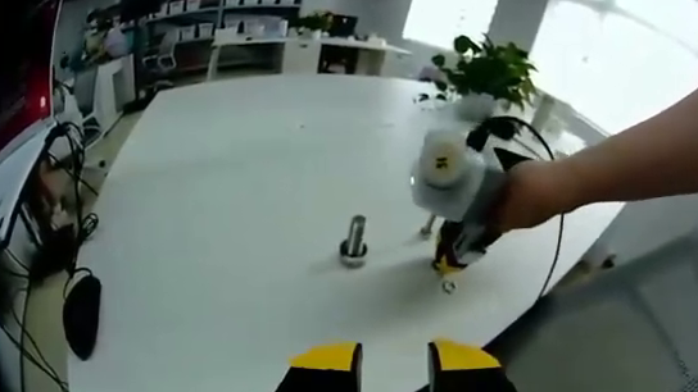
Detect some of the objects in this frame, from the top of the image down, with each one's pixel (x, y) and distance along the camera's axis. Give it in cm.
green potted plant: [316, 22]; 265.6 cm
computer monitor: [341, 26]; 307.3 cm
white storage bin: [254, 30]; 240.6 cm
white desk: [299, 55]; 251.1 cm
green potted plant: [484, 73]; 86.4 cm
metal bolt: [353, 250]; 32.7 cm

